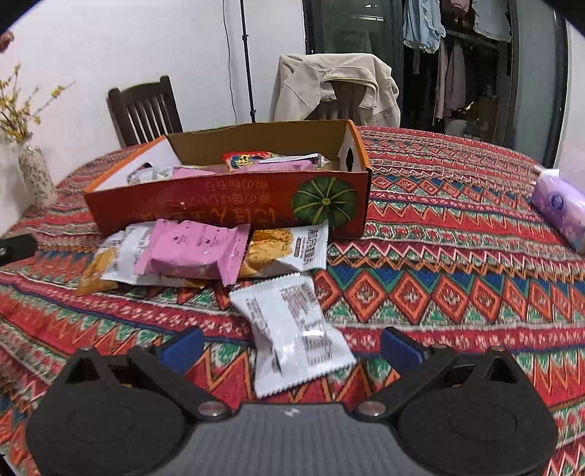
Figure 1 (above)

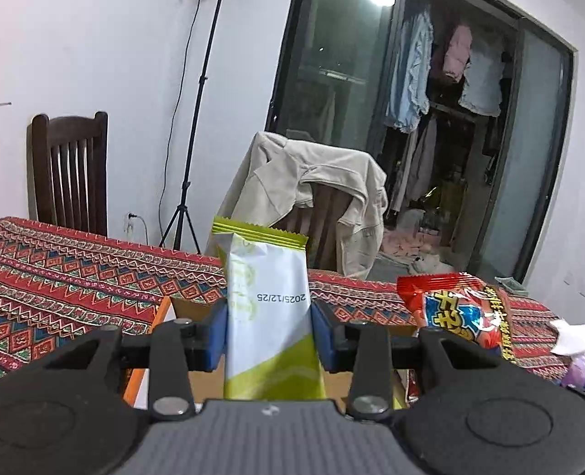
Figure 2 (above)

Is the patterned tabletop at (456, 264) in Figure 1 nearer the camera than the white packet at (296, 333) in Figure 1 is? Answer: nope
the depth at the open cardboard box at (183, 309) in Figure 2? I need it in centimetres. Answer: 37.7cm
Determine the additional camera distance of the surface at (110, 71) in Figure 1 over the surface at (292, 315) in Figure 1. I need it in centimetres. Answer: 46.0cm
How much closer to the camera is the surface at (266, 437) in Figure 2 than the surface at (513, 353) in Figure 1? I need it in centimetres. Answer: 9.0cm
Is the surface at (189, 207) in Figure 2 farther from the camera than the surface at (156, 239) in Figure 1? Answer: yep
